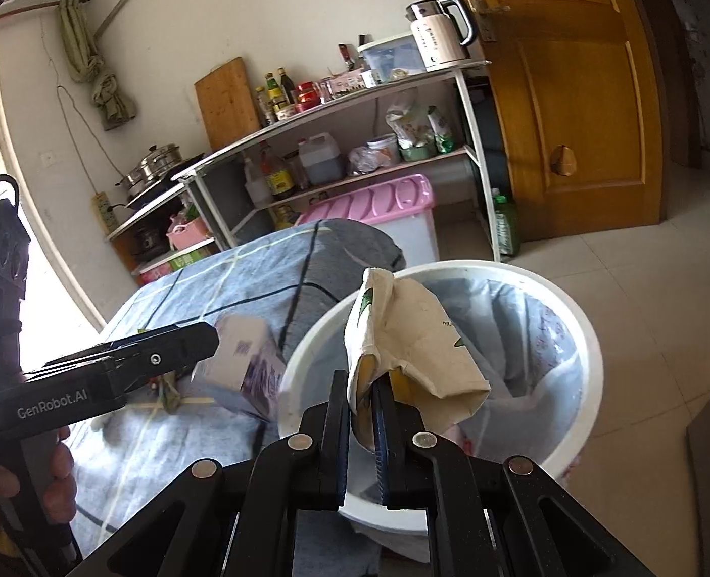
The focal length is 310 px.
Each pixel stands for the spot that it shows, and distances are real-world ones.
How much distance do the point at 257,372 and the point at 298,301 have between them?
17.0 cm

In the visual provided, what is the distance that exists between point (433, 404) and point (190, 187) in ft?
4.071

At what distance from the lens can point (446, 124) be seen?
1.107 metres

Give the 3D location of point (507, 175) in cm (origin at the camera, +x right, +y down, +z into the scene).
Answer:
(58.6, -44.4, 104.9)

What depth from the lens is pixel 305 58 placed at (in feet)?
3.621

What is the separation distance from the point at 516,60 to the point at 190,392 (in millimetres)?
1223

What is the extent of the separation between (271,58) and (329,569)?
1.634 meters

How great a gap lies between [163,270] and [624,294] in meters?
1.989

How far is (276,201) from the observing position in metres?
1.366

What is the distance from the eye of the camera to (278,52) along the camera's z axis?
1.094m

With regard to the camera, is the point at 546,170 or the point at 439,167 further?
the point at 439,167

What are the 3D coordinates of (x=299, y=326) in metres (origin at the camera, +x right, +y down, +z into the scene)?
(-0.056, 0.038, 0.308)

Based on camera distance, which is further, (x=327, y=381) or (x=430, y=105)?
(x=430, y=105)

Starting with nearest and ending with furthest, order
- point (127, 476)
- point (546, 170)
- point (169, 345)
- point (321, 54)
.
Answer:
point (169, 345)
point (127, 476)
point (546, 170)
point (321, 54)

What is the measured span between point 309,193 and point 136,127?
1219 millimetres

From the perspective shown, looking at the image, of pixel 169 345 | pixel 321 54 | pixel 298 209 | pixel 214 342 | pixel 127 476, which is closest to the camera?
pixel 169 345

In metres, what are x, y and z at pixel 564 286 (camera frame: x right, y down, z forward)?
(0.704, -0.016, 0.875)

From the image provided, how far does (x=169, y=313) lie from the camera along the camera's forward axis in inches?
18.19

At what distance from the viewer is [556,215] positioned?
102.7 centimetres

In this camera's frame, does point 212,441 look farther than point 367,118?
No

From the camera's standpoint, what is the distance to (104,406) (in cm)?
7.8

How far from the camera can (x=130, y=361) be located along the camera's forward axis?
0.328 feet

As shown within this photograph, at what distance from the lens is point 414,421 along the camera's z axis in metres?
0.086
